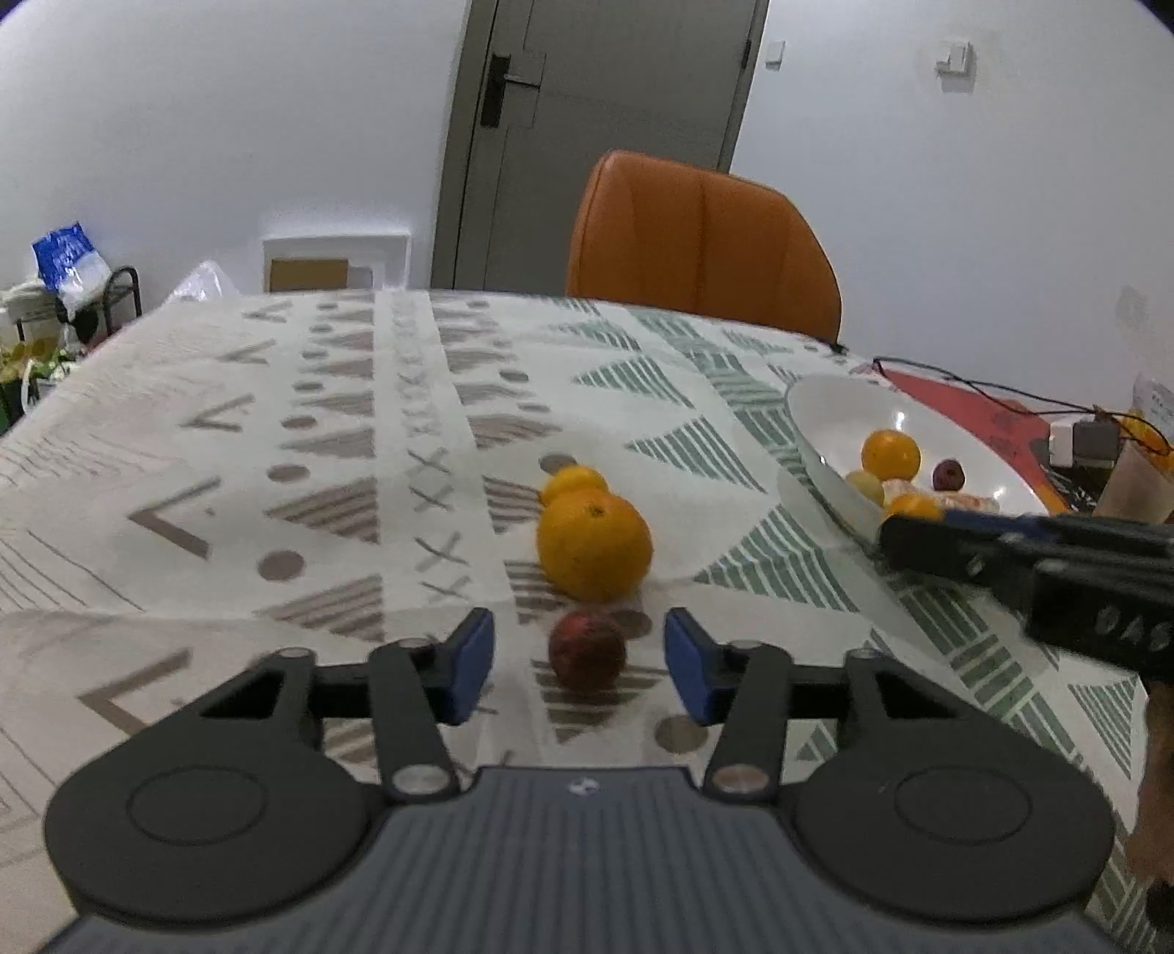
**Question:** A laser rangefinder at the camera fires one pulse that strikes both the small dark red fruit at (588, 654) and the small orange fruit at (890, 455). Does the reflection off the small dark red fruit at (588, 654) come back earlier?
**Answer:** Yes.

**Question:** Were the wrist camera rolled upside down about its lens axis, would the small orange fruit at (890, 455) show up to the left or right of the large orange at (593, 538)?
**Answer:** Left.

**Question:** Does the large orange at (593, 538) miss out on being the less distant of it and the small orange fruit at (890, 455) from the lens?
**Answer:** No.

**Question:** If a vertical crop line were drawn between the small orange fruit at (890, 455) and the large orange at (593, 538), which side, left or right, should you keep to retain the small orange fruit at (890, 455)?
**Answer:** Right.

